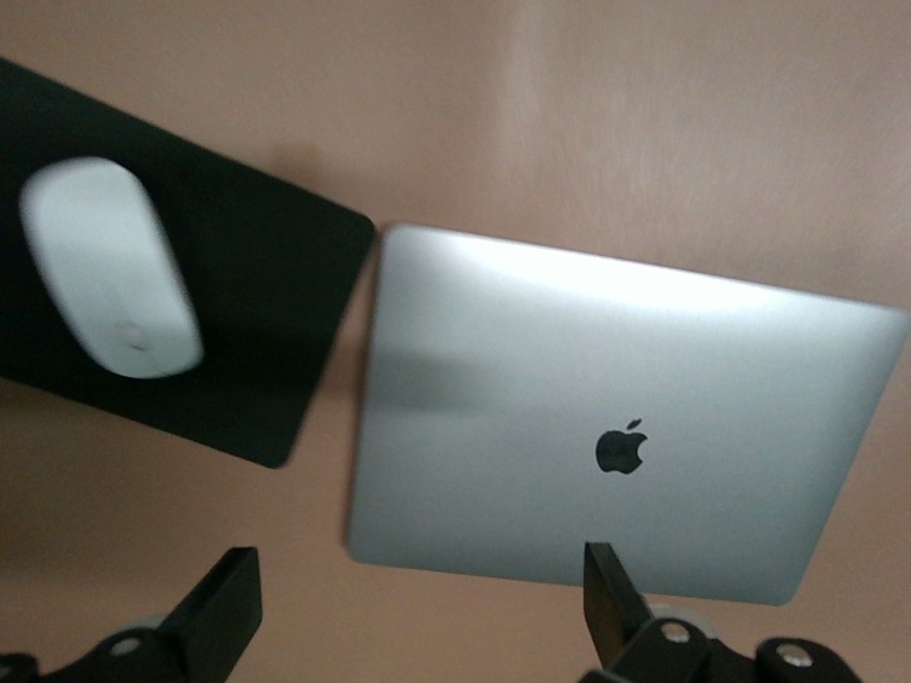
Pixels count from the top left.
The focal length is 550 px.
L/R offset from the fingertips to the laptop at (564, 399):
7.0 cm right
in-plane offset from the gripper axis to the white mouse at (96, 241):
16.8 cm left, 10.5 cm up
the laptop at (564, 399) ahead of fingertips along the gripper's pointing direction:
15.7 cm
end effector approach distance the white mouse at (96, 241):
11.3 cm
